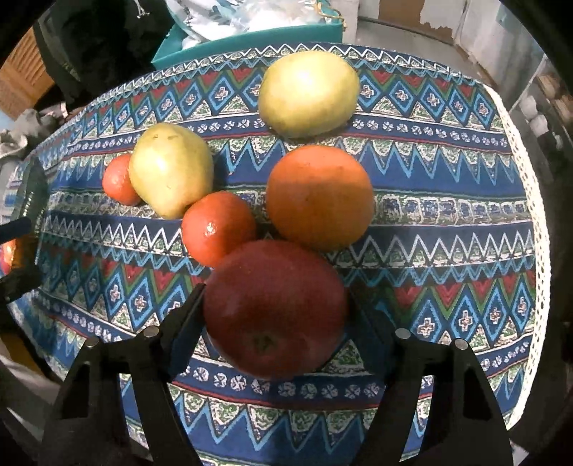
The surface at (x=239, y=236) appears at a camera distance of 12.7 centimeters.
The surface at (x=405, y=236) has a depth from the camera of 13.9 centimeters.
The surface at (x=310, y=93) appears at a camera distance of 12.3 centimeters.
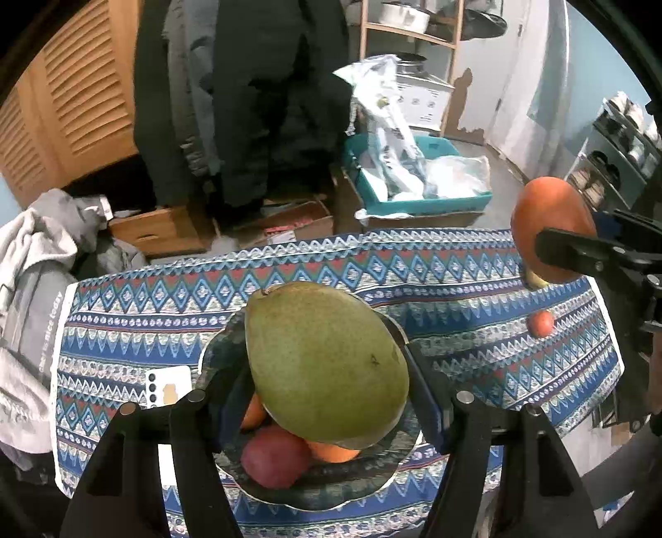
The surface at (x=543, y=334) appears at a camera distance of 30.2 centimeters.
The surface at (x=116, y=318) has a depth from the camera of 29.1 centimeters.
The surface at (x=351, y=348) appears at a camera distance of 7.9 centimeters.
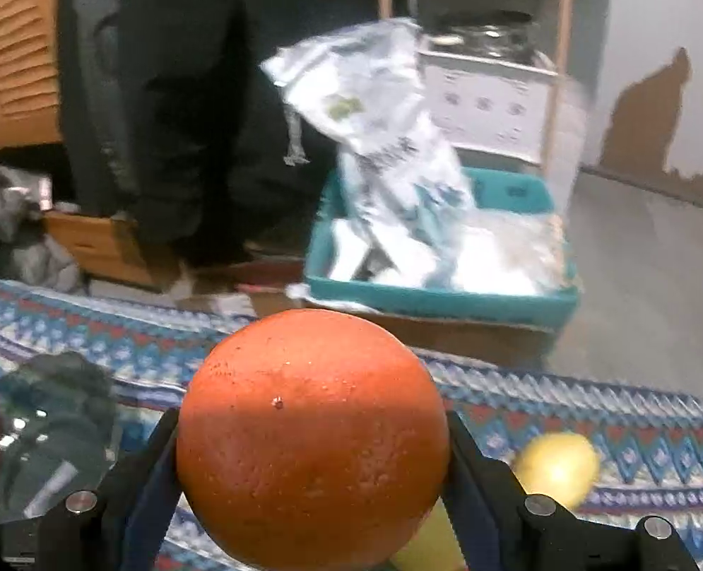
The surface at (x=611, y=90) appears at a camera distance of 122.0 centimeters.
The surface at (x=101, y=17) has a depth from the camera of 45.3 centimeters.
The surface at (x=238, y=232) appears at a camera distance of 91.2 centimeters.
